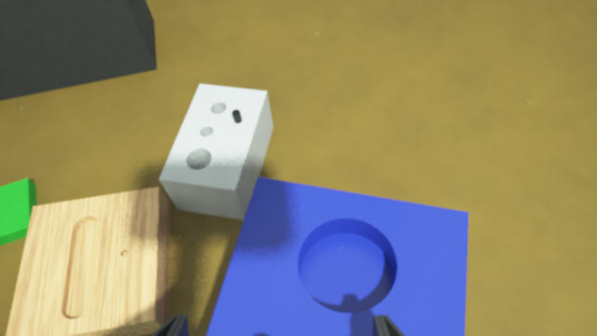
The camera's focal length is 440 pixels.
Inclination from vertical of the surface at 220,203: 0°
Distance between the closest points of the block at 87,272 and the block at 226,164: 0.5 cm
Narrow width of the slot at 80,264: 1.6 cm
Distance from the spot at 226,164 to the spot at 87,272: 10.2 cm
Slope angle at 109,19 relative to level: 90°
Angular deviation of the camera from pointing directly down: 33°
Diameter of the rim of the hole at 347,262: 4.4 cm
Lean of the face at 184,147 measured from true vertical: 90°
